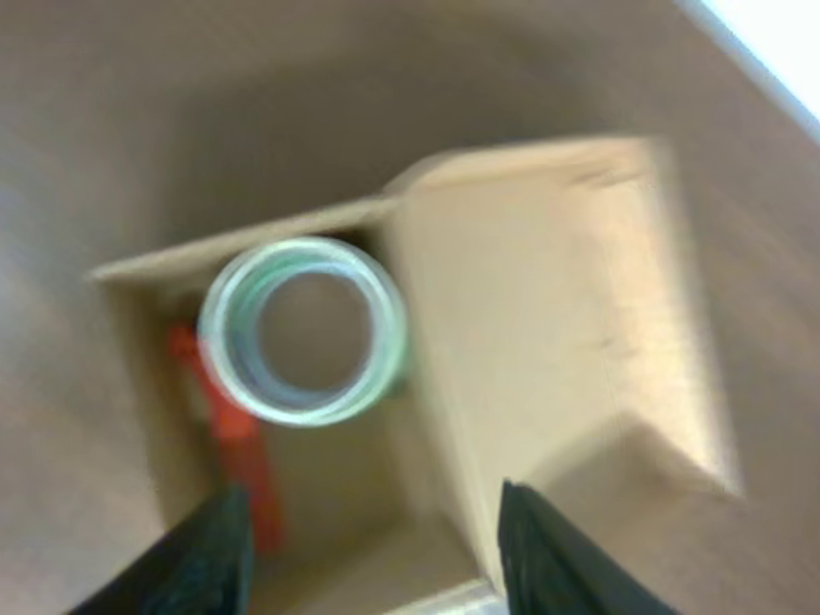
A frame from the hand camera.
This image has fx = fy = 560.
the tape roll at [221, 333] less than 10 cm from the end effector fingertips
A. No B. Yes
A.
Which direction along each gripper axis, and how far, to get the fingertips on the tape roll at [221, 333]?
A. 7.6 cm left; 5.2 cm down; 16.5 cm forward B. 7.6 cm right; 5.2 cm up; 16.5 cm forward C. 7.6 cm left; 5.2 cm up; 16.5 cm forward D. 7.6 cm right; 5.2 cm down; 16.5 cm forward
A.
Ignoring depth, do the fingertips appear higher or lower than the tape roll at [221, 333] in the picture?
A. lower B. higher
A.
